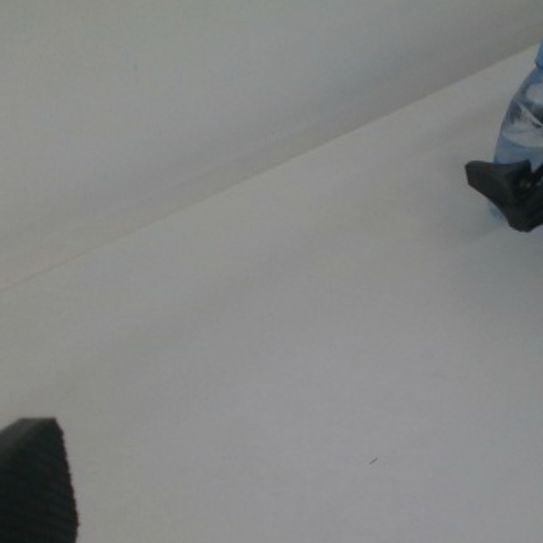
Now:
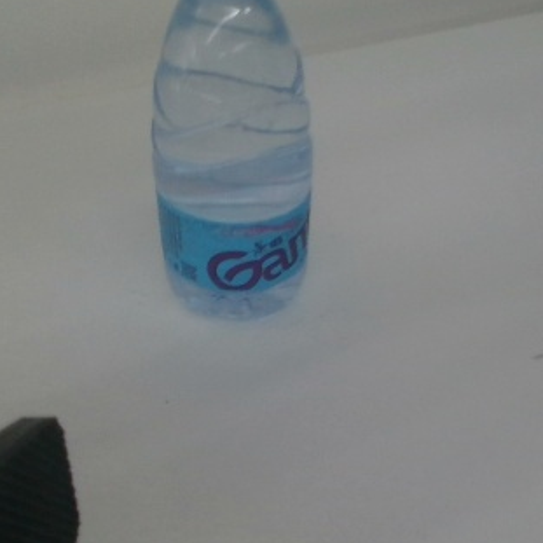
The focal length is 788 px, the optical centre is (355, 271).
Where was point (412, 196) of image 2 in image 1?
[282, 331]
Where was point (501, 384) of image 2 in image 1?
[350, 485]
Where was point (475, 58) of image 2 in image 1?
[324, 182]
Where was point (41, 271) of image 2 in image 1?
hidden
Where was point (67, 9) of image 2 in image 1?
out of view
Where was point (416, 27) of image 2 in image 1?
[278, 142]
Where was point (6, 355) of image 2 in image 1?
hidden
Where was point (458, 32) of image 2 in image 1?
[309, 155]
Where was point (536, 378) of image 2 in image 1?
[373, 475]
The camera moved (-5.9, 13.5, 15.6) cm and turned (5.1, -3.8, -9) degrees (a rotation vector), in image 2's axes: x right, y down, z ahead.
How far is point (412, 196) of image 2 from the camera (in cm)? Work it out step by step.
Same point in image 1: (282, 331)
Lens distortion: small
Without the rotation = (282, 331) rotated by (-5.1, 3.8, 9) degrees = (320, 393)
Parallax in y = 393 - 196 = 197 px
Pixels from centre = 393 - 271 = 122 px
Depth = (focal length * move down - pixels from centre * move ahead) / parallax = (788 * 13.5 - 122 * 15.6) / 197 = (10638 - 1903.2) / 197 = 8734.8 / 197 = 44.3 cm
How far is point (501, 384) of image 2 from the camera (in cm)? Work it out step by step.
Same point in image 1: (350, 485)
Lens distortion: small
Without the rotation = (350, 485) rotated by (-5.1, 3.8, 9) degrees = (363, 563)
Parallax in y = 563 - 384 = 179 px
Pixels from centre = 563 - 271 = 292 px
Depth = (focal length * move down - pixels from centre * move ahead) / parallax = (788 * 13.5 - 292 * 15.6) / 179 = (10638 - 4555.2) / 179 = 6082.8 / 179 = 34.0 cm
